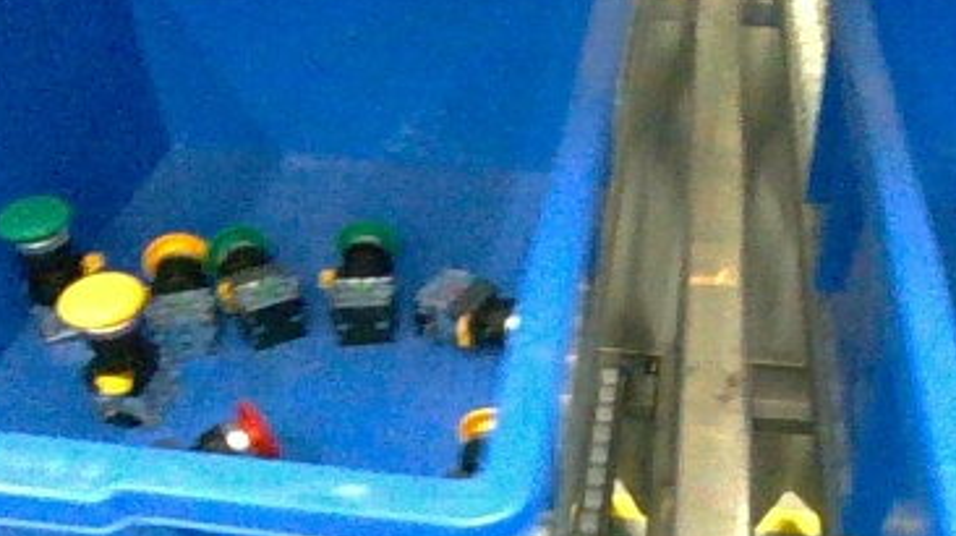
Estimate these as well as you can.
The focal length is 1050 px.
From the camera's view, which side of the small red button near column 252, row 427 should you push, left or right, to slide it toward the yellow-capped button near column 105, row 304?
right
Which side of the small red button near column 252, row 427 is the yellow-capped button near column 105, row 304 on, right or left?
left
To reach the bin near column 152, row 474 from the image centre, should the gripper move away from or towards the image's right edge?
away from
